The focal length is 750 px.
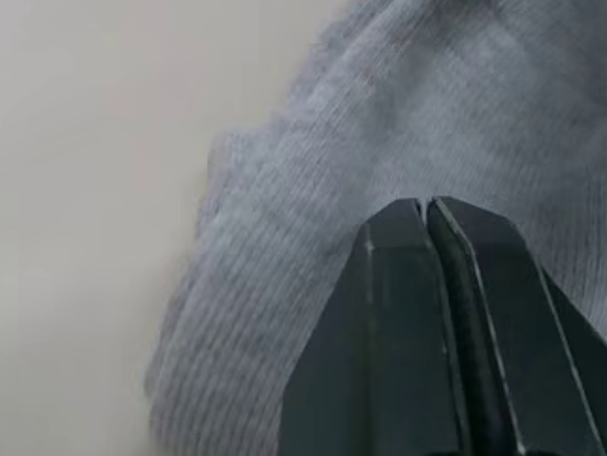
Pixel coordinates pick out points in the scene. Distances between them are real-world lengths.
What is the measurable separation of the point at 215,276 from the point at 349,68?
47 millimetres

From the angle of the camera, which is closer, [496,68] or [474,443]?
[474,443]

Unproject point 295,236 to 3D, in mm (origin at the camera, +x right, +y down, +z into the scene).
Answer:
(-1, 1, 95)

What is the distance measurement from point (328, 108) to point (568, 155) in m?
0.04

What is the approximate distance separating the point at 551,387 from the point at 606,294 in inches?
1.59

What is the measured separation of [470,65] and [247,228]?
55 millimetres

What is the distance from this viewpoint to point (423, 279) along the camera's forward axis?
0.233 ft

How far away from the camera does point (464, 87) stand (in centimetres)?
12.4

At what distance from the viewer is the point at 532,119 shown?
0.12m

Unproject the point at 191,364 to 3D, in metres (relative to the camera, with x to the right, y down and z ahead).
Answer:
(-0.013, 0.016, 0.089)

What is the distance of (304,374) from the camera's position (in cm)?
6.6

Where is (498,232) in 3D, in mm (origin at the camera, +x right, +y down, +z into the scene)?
(20, 0, 75)

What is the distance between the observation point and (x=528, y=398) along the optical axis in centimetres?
6.0

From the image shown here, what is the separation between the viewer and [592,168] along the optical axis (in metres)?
0.11

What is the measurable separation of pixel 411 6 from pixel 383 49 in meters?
0.01

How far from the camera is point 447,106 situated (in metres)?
0.12

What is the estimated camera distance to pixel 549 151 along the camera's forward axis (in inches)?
4.54

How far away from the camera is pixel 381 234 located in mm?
77

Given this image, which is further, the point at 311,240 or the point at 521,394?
the point at 311,240
